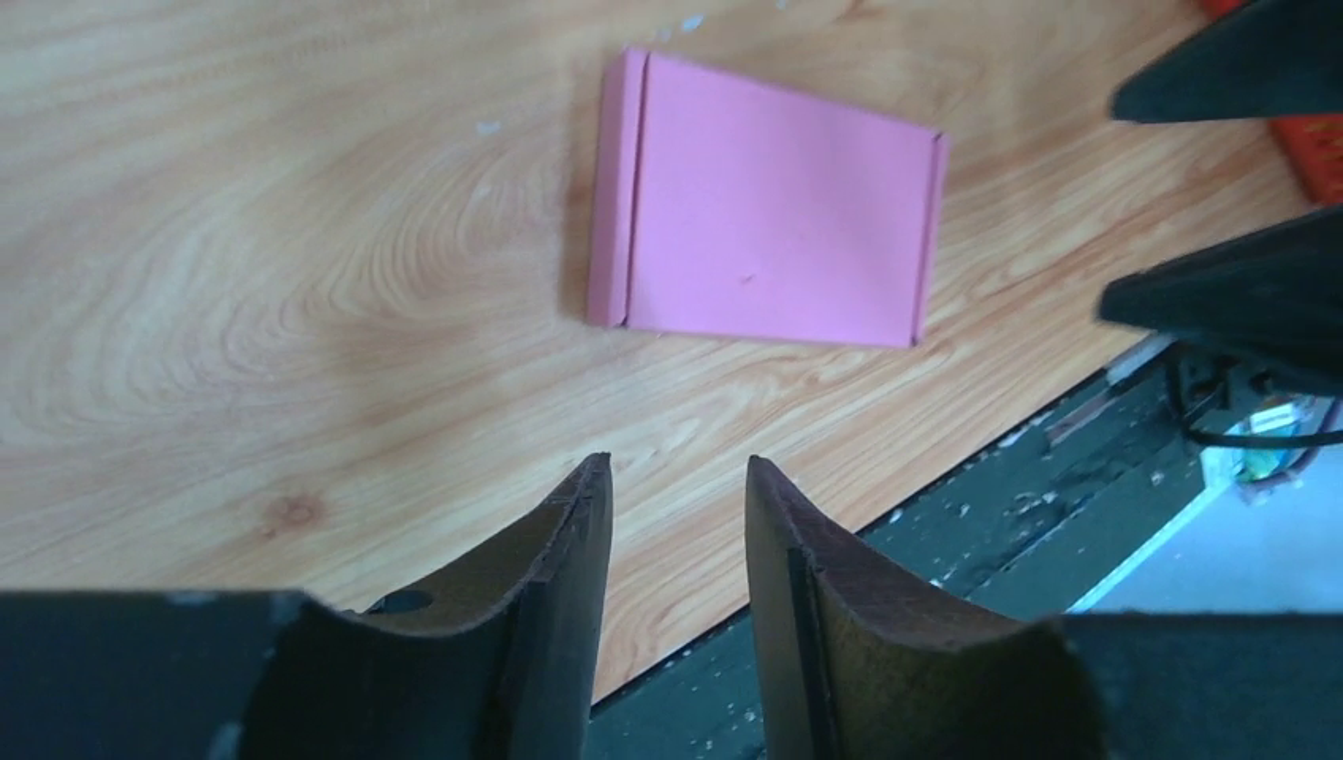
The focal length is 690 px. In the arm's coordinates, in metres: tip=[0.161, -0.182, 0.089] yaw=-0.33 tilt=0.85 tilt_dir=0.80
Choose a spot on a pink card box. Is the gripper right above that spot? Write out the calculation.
Pink card box: at (772, 186)
Where the gripper would land: (561, 403)
Gap right in the image ≈ 0.063 m
Gap up in the image ≈ 0.072 m
Image right, in the arm's axes = (cos(yaw), sin(yaw)) = (cos(-0.33), sin(-0.33)) = (0.946, -0.324)
Image up, in the arm's axes = (-sin(yaw), cos(yaw)) = (0.324, 0.946)
Move = gap right × image right + gap up × image up = 0.063 × (0.946, -0.324) + 0.072 × (0.324, 0.946) = (0.083, 0.048) m
Goal = tip + move = (0.161, -0.182) + (0.083, 0.048) = (0.244, -0.134) m
Length of the move = √(0.083² + 0.048²) = 0.096 m
Lined up (within 0.02 m)? 0.096 ≥ 0.02, so no
